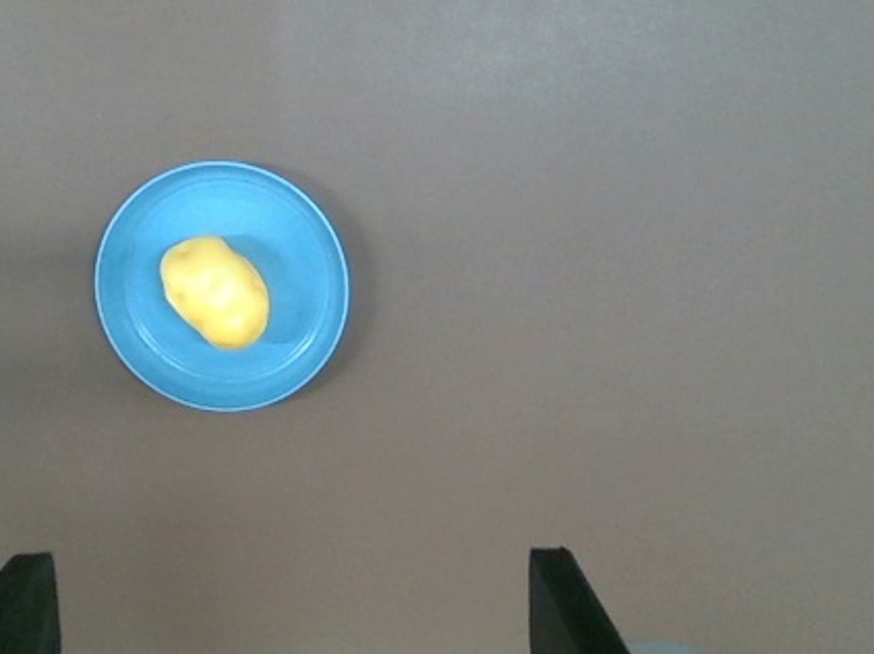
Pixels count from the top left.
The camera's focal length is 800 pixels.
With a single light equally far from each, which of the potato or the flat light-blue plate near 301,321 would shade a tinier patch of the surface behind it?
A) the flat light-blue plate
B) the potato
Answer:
B
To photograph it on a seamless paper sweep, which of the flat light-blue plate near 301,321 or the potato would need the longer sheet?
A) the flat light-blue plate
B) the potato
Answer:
A
